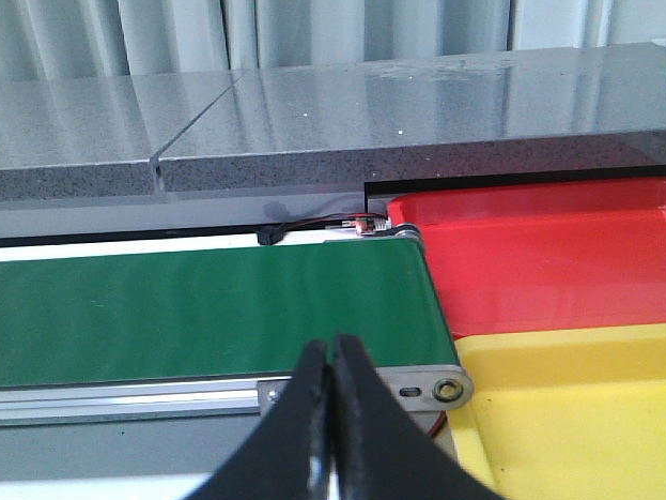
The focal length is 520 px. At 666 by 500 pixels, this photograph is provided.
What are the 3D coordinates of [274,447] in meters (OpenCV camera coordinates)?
(-0.008, 0.027, 0.074)

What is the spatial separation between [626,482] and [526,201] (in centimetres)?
32.5

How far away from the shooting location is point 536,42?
3.370 ft

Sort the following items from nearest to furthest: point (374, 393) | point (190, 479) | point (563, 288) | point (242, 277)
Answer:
point (374, 393) < point (190, 479) < point (242, 277) < point (563, 288)

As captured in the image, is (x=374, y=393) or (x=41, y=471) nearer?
(x=374, y=393)

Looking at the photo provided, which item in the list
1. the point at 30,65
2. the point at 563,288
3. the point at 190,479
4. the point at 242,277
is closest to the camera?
the point at 190,479

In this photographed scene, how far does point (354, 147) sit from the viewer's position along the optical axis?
0.532m

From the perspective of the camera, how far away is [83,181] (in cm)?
55.2

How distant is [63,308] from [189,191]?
0.764 feet

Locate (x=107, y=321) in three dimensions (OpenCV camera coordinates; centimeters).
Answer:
(-14.2, 4.5, 33.4)

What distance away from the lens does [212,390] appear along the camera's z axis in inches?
11.16

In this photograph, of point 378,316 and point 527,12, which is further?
point 527,12

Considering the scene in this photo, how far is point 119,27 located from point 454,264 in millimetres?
935

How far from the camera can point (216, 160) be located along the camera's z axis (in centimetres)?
53.9

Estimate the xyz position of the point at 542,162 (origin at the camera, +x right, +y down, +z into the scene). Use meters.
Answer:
(0.211, -0.088, 0.527)

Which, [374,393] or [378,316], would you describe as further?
[378,316]

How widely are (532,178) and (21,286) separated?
478mm

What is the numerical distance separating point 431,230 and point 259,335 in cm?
29.6

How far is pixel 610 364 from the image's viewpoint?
337mm

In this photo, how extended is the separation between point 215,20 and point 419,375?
3.190 feet

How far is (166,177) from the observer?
21.66 inches

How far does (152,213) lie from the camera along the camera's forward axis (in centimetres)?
58.4

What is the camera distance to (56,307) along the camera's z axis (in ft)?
1.150
